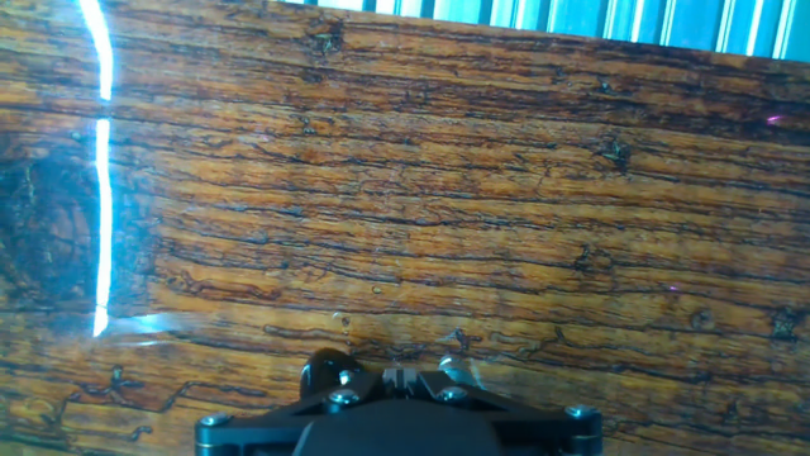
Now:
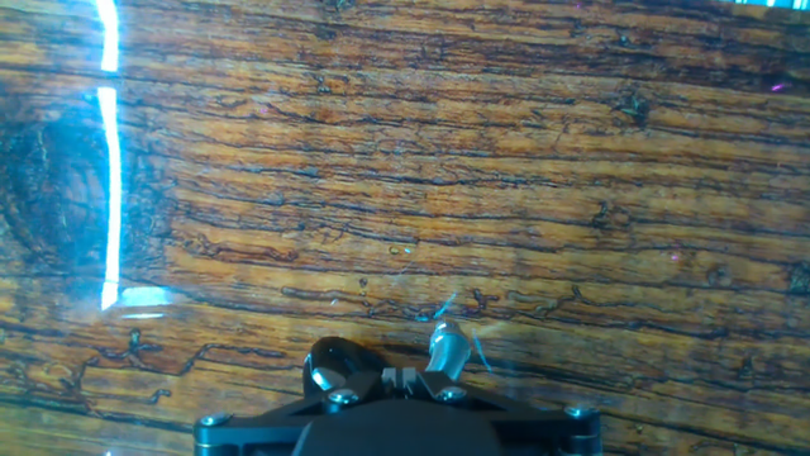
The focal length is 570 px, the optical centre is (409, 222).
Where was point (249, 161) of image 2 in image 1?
[234, 200]
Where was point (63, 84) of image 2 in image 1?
[52, 122]
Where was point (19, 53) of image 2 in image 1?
[9, 92]
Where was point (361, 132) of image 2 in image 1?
[345, 172]
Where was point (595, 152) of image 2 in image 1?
[577, 196]
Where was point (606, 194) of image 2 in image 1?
[588, 237]
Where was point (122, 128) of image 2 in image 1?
[109, 166]
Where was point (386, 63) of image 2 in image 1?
[371, 107]
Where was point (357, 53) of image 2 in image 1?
[342, 96]
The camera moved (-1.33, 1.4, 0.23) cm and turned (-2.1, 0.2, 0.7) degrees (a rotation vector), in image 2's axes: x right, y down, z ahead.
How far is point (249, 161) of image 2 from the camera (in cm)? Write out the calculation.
In image 1: (234, 200)
Lens distortion: small
Corrected for the turn = (234, 200) rotated by (2.1, -0.2, -0.7) degrees = (231, 181)
Disparity in y = 181 - 161 = 20 px
Pixels from centre = 181 - 222 = -41 px
Depth = (focal length * move down - pixels from centre * move ahead) / disparity = (570 * 1.4 - (-41) * 0.23) / 20 = (798 - (-9.43)) / 20 = 807.43 / 20 = 40.4 cm
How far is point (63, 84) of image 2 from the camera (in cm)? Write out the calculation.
In image 1: (52, 122)
Lens distortion: small
Corrected for the turn = (52, 122) rotated by (2.1, -0.2, -0.7) degrees = (45, 105)
Disparity in y = 105 - 84 = 21 px
Pixels from centre = 105 - 222 = -117 px
Depth = (focal length * move down - pixels from centre * move ahead) / disparity = (570 * 1.4 - (-117) * 0.23) / 21 = (798 - (-26.91)) / 21 = 824.91 / 21 = 39.3 cm
